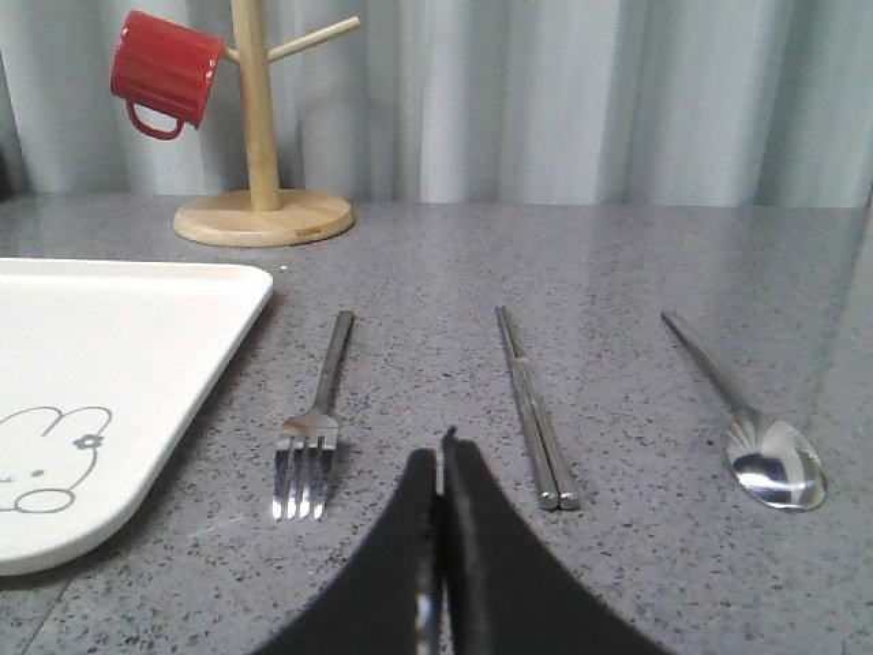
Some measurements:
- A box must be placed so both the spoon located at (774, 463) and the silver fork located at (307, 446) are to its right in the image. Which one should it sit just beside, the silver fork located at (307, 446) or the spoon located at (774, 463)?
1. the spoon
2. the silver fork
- 2
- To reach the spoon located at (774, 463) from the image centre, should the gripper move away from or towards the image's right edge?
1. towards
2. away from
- 1
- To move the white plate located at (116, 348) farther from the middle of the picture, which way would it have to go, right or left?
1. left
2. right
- 1
